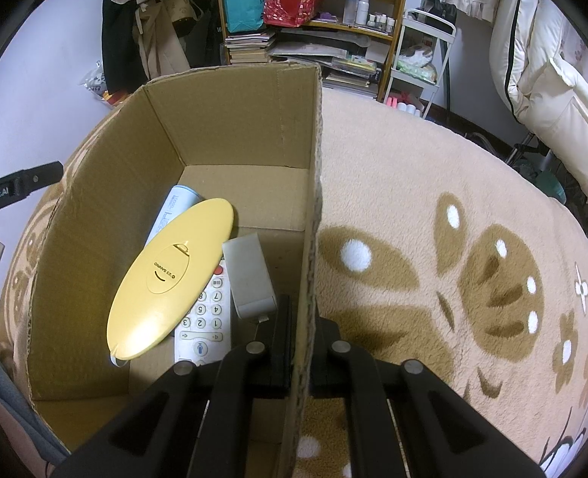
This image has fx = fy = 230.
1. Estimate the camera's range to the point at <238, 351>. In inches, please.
3.0 in.
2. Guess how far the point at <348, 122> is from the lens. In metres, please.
0.276 m.
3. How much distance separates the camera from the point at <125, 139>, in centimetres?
13.4 cm.
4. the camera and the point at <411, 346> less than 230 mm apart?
Yes.
